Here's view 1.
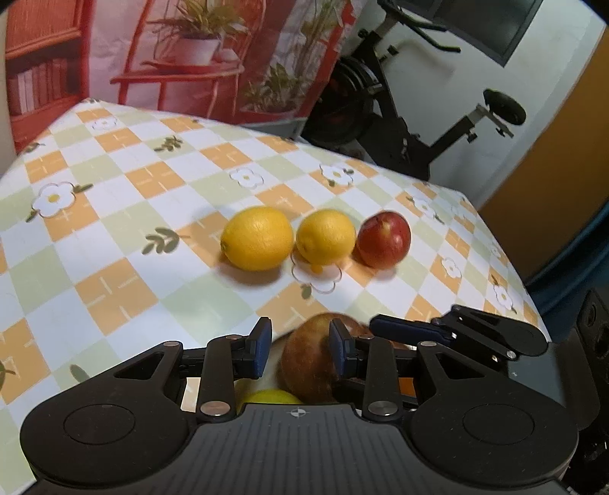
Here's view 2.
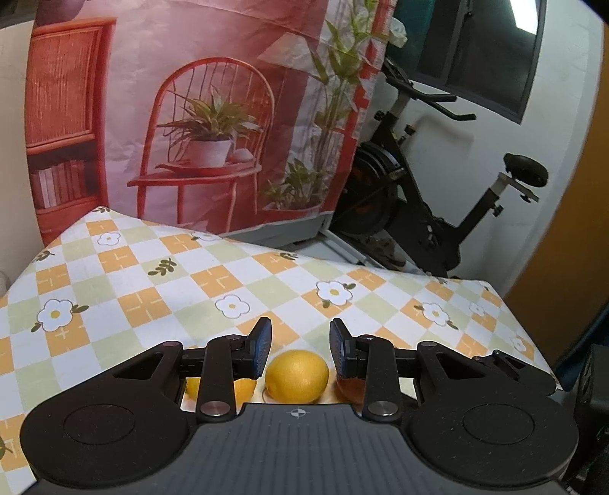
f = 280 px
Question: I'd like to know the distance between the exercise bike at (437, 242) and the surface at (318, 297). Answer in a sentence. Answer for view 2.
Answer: The distance separating the exercise bike at (437, 242) and the surface at (318, 297) is roughly 92.5 cm.

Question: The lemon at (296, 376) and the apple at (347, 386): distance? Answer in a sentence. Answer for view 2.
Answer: Going straight from the lemon at (296, 376) to the apple at (347, 386) covers 5.9 cm.

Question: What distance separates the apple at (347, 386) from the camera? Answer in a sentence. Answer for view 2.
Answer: The apple at (347, 386) appears at a camera distance of 25.8 cm.

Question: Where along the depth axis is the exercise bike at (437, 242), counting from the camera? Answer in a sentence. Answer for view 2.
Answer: In camera coordinates, the exercise bike at (437, 242) has a depth of 112.3 cm.

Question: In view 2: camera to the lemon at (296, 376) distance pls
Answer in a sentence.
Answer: The lemon at (296, 376) lies at roughly 23.7 cm from the camera.

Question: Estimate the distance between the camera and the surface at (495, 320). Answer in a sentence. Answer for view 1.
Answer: The surface at (495, 320) appears at a camera distance of 17.9 cm.

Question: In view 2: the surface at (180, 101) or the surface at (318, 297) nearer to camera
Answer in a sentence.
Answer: Weighing the surface at (180, 101) against the surface at (318, 297) for camera distance, the nearer is the surface at (318, 297).

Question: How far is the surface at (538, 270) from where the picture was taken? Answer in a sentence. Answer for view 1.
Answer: Measured from the camera, the surface at (538, 270) is 73.4 cm away.

